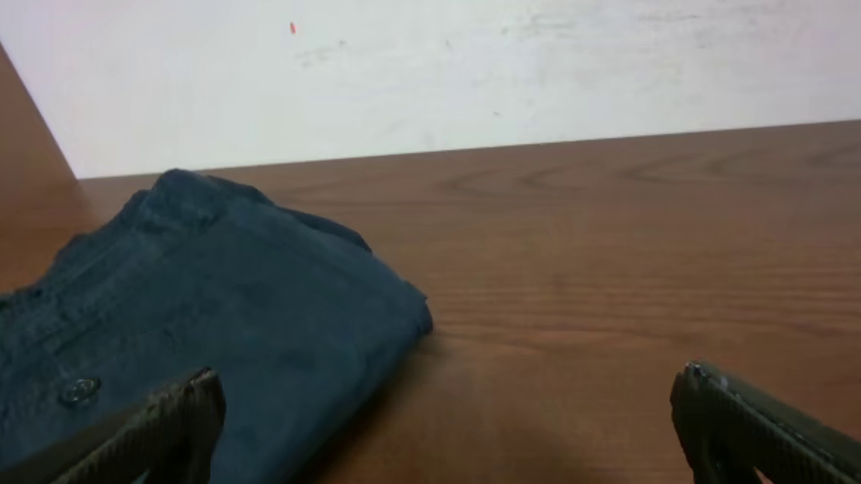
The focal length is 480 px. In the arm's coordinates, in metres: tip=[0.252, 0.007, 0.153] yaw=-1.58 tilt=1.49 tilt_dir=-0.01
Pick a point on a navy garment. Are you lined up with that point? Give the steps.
Navy garment: at (314, 340)
Where the gripper would land if lowered vertically: below the image
Gap right in the image ≈ -0.073 m
Gap up in the image ≈ 0.110 m
Image right, in the arm's axes = (cos(yaw), sin(yaw)) = (cos(-1.58), sin(-1.58)) = (-0.009, -1.000)
Image up, in the arm's axes = (-sin(yaw), cos(yaw)) = (1.000, -0.009)
Move = gap right * image right + gap up * image up = -0.073 * (-0.009, -1.000) + 0.110 * (1.000, -0.009) = (0.111, 0.072) m
Target = tip + move = (0.252, 0.007) + (0.111, 0.072) = (0.363, 0.079) m
Distance to move = sqrt(0.111^2 + 0.072^2) = 0.132 m
Lined up (within 0.02 m)? 0.132 >= 0.02, so no
